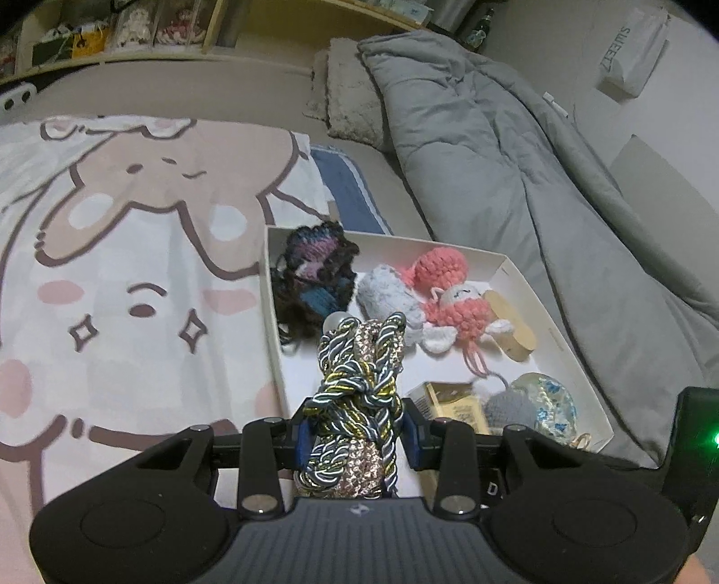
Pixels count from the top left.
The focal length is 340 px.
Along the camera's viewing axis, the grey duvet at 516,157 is 20.6 in out.
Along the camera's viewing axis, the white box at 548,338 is 13.9 in out.
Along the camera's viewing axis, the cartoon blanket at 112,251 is 9.6 in out.
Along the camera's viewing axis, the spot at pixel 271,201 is 14.3 in out.
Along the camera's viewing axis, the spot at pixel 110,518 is 1.7 in out.
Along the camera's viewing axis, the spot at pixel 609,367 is 11.7 in out.
